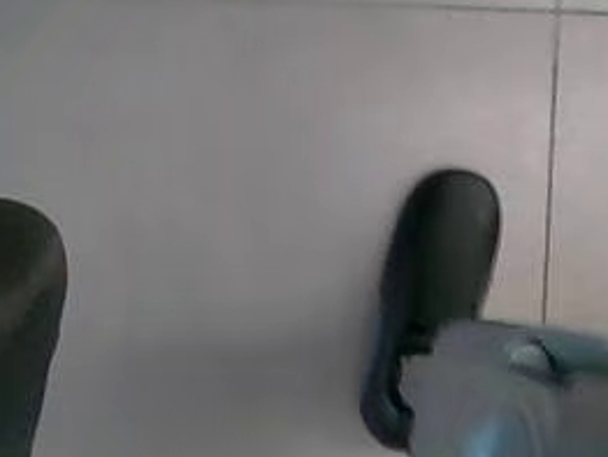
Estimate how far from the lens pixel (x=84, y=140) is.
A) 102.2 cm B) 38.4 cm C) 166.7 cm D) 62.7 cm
D
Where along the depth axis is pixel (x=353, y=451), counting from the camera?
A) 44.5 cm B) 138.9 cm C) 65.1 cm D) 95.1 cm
C
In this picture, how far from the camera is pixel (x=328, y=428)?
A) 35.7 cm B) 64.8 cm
B
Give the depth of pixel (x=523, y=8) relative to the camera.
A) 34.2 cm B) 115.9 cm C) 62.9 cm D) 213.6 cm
C
